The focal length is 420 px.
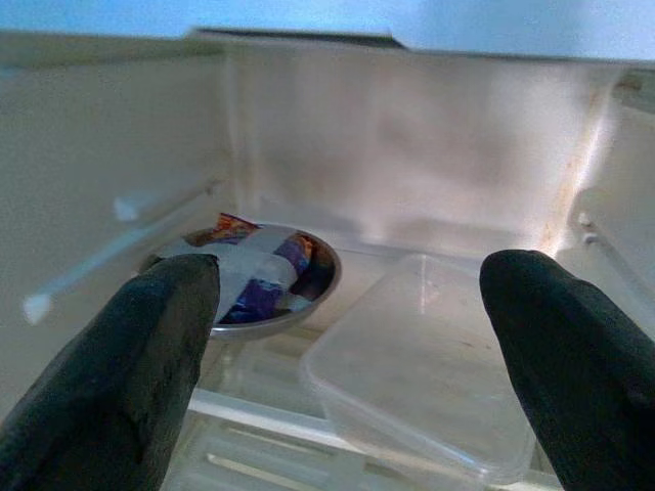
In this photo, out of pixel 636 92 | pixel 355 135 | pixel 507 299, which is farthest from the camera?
pixel 355 135

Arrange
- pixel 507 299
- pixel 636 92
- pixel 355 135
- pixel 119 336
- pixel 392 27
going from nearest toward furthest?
pixel 119 336 → pixel 507 299 → pixel 392 27 → pixel 636 92 → pixel 355 135

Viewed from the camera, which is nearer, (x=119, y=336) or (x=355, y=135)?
(x=119, y=336)

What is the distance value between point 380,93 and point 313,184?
0.111 metres

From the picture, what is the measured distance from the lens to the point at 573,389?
0.221 feet

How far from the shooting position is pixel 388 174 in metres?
0.392

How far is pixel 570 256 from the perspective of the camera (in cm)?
36.7

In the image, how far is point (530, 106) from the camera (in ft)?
1.102

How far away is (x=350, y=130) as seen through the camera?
38.6 cm

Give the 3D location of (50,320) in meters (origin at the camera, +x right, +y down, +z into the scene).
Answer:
(-0.172, 0.050, 0.254)

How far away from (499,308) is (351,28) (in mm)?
89

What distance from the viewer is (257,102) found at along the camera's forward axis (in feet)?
1.339

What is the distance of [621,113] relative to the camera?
12.20 inches

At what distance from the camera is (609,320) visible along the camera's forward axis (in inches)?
2.69

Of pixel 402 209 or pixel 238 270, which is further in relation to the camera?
pixel 402 209

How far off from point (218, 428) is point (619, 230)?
374 mm

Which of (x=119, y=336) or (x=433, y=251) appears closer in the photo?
(x=119, y=336)

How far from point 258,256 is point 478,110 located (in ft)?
0.716

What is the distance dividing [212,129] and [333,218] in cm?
14.9

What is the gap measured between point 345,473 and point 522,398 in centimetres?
30.9

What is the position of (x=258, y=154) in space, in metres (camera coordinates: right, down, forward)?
(-0.072, -0.088, 0.432)

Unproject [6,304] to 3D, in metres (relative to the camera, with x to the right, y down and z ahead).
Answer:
(-0.179, 0.036, 0.230)

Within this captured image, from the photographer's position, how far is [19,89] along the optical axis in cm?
21.9
